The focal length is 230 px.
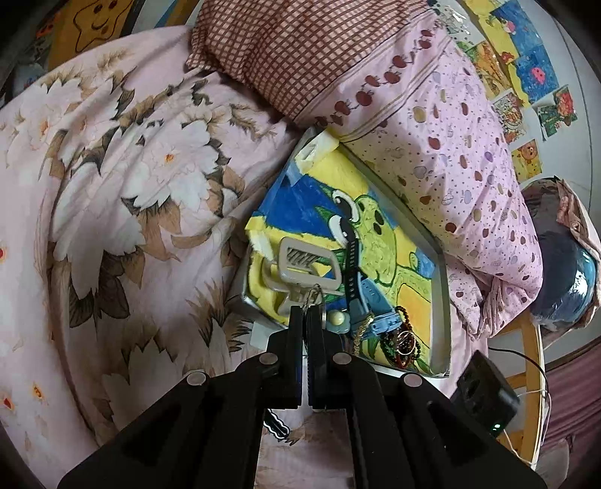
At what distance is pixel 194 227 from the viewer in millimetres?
153

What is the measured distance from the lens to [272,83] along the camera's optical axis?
0.711 feet

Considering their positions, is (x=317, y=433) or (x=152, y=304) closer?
(x=152, y=304)

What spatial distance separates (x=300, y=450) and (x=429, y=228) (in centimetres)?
36.0

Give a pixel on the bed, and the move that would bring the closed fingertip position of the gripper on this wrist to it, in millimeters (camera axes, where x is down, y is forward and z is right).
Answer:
(113, 188), offset (-77, -22, -123)

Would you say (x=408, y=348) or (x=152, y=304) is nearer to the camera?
(x=152, y=304)

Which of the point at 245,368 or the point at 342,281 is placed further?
the point at 342,281

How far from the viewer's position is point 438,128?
21.2 cm

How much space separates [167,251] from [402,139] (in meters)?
0.244

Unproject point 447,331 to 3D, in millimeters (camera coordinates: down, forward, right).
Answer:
(130, 313, 243)

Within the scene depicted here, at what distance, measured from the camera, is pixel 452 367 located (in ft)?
1.115

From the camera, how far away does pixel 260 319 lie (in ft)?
0.494

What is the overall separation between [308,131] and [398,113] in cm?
10.5

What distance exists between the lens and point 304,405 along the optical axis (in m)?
0.156

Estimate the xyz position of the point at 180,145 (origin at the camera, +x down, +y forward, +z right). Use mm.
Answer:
(-96, 168, -108)

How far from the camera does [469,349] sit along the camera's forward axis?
1.332 feet

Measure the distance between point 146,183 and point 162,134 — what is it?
0.058 metres

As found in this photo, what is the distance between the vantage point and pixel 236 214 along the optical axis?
0.566 feet
